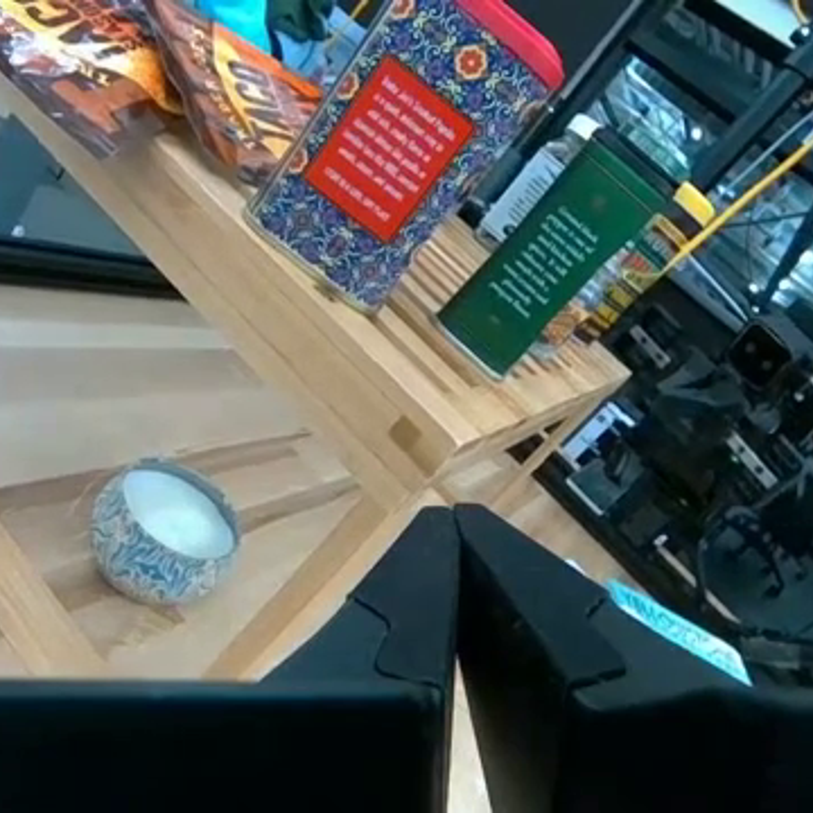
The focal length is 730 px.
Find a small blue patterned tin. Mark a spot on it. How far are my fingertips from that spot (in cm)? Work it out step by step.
Where the fingertips would meet: at (437, 543), depth ≈ 11.0 cm
Small blue patterned tin: at (436, 98), depth ≈ 18.7 cm
Forward = object depth - fingertip depth = 18.7 - 11.0 = 7.7 cm
Right of the fingertips ≈ 0.7 cm
Down from the fingertips ≈ -10.0 cm
Distance = sqrt(forward^2 + right^2 + down^2) = sqrt(7.7^2 + 0.7^2 + (-10.0)^2) = 12.6 cm
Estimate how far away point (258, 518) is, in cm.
39.7
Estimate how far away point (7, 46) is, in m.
0.193
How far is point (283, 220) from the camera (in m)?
0.197
